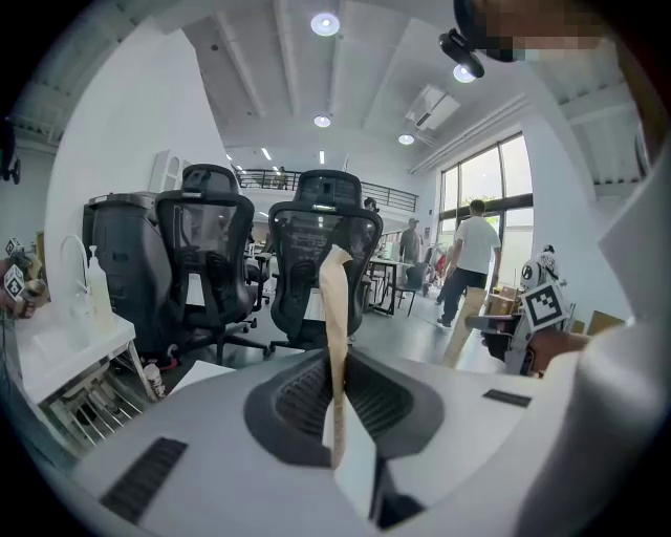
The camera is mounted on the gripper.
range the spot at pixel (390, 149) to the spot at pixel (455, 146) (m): 2.40
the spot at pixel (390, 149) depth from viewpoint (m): 4.94
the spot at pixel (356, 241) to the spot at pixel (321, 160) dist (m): 5.93
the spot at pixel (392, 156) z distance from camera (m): 5.07
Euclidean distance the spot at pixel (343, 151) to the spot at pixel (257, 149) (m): 3.20
